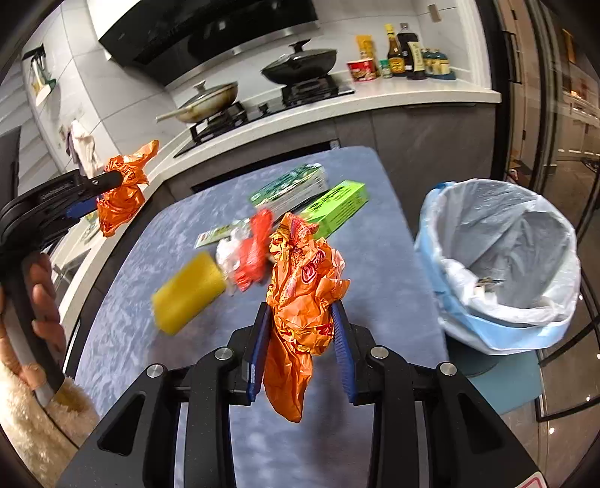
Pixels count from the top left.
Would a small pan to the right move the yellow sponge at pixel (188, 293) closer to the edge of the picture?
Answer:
yes
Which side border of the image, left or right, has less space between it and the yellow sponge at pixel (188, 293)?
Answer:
left
